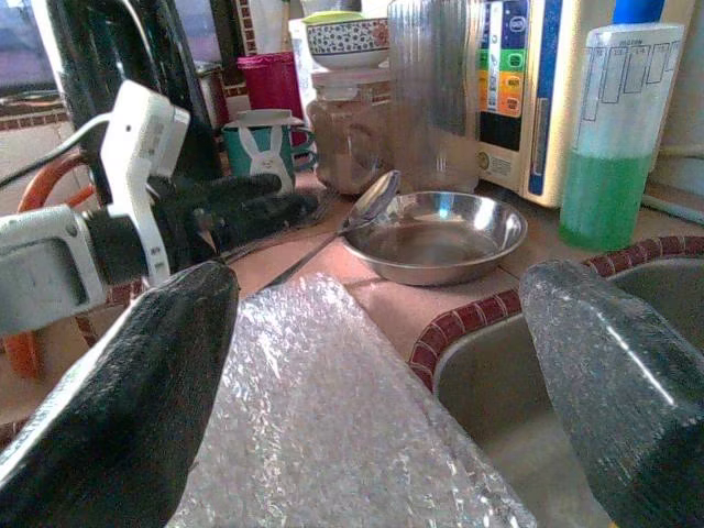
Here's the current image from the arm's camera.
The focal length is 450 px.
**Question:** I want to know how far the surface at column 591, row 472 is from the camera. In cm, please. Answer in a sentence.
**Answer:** The surface at column 591, row 472 has a depth from the camera of 7.3cm.

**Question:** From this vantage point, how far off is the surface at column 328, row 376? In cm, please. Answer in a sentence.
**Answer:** The surface at column 328, row 376 has a depth from the camera of 25.3cm.

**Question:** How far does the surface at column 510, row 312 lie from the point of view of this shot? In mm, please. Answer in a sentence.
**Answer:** The camera sees the surface at column 510, row 312 at a depth of 331mm.

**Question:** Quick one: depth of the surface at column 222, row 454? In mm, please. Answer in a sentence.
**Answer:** Looking through the camera, the surface at column 222, row 454 is about 215mm away.

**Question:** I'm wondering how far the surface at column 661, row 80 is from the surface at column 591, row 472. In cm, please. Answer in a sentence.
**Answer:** The surface at column 591, row 472 and the surface at column 661, row 80 are 33.9cm apart.

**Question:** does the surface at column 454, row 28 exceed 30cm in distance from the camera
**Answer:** Yes

